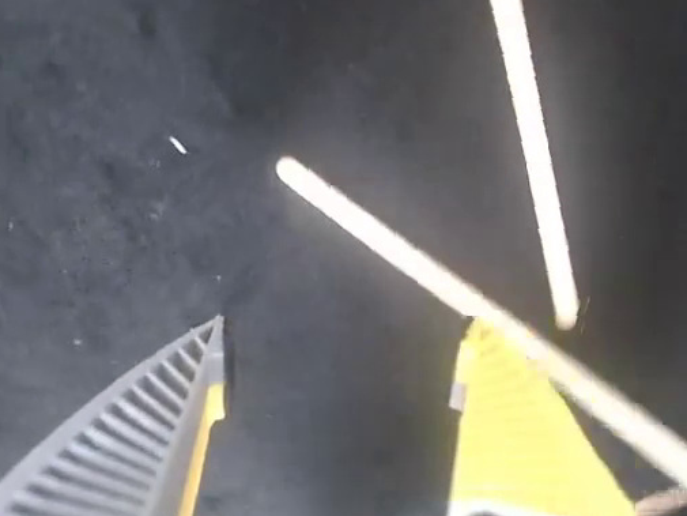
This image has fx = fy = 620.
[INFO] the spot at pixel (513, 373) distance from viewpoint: 11 centimetres
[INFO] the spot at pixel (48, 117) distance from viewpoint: 14 centimetres
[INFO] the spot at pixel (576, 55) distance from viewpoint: 15 centimetres
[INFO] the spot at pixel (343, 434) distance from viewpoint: 20 centimetres
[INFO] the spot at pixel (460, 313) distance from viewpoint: 18 centimetres
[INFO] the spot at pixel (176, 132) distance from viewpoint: 15 centimetres
